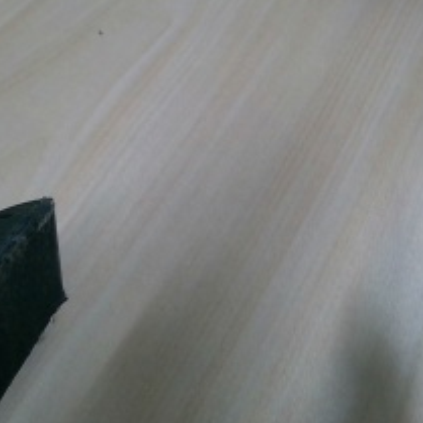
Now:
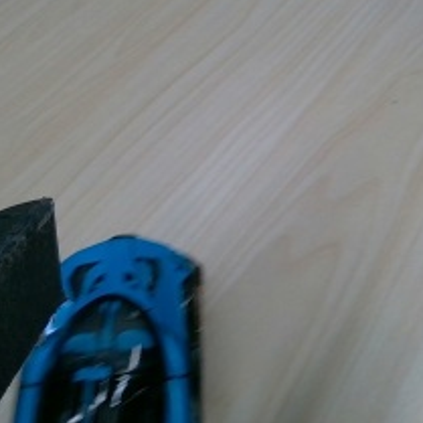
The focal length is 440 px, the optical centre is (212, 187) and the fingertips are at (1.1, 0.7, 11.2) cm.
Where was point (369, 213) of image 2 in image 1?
[16, 191]
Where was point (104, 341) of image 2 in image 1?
out of view
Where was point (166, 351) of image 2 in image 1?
out of view
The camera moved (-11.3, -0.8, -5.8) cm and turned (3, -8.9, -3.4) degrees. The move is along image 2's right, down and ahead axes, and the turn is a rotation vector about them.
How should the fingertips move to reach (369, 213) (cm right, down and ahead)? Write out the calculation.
In image 1: (16, 191)
Lens distortion: small
Without the rotation = (16, 191) rotated by (-3, 8.9, 3.4) degrees = (92, 204)
Disparity in x = 92 - 369 = -277 px
Pixels from centre = 92 - 212 = -120 px
Depth = (focal length × move right - pixels from centre × move ahead) / disparity = (440 × (-11.3) - (-120) × (-5.8)) / (-277) = (-4972 - 696) / (-277) = -5668 / (-277) = 20.5 cm
Right of the camera = (x - centre x) × depth / focal length = (369 - 212) × 20.5 / 440 = 7.3 cm
Down from the camera = (y - centre y) × depth / focal length = (213 - 187) × 20.5 / 440 = 1.2 cm
Offset = (right, down, depth) - fingertips = (7.3, 1.2, 20.5) - (1.1, 0.7, 11.2) = (6.2, 0.5, 9.3) cm
Between the fingers? no
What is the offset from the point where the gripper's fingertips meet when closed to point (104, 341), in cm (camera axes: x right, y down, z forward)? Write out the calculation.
In image 1: out of view, so can't triangulate
Estimated depth ≈ 15.3 cm
Right of the camera = (x - centre x) × depth / focal length = (104 - 212) × 15.3 / 440 = -3.8 cm
Down from the camera = (y - centre y) × depth / focal length = (341 - 187) × 15.3 / 440 = 5.4 cm
Offset = (right, down, depth) - fingertips = (-3.8, 5.4, 15.3) - (1.1, 0.7, 11.2) = (-4.9, 4.7, 4.1) cm
Between the fingers? no
